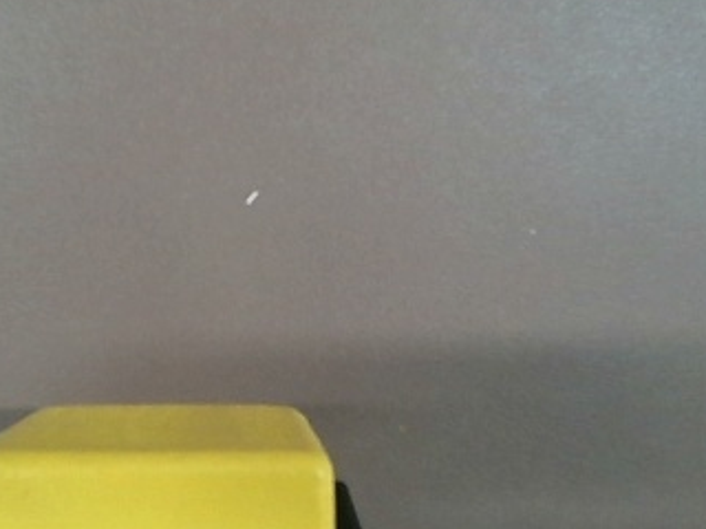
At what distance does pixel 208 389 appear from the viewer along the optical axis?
181mm

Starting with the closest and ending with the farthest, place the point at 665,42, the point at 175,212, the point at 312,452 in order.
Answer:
the point at 312,452, the point at 175,212, the point at 665,42

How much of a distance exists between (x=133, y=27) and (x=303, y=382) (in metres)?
0.08

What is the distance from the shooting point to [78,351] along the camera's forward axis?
0.573 feet

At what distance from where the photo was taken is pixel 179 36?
175 mm

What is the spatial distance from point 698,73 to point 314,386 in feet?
0.36

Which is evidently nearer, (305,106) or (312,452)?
(312,452)

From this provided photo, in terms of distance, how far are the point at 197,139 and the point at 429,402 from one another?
76 millimetres

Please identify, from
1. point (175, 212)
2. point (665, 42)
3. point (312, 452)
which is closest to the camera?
point (312, 452)

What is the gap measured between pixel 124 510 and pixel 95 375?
7.2 cm

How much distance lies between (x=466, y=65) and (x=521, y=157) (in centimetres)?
2.4

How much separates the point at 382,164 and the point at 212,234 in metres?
0.04

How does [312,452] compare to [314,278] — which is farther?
[314,278]

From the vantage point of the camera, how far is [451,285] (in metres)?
0.19

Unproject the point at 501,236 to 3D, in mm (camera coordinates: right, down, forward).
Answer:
(32, -6, 194)

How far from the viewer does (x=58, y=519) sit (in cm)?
10.7

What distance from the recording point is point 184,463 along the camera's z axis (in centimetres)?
11.1

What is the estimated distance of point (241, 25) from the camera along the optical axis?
17.8 centimetres

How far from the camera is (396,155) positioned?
18.7 cm

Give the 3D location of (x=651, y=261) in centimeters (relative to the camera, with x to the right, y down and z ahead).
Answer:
(6.6, -0.1, 20.2)

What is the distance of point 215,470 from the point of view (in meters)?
0.11

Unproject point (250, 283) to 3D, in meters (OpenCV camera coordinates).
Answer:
(-0.022, 0.004, 0.182)

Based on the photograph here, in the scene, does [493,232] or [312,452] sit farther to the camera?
[493,232]
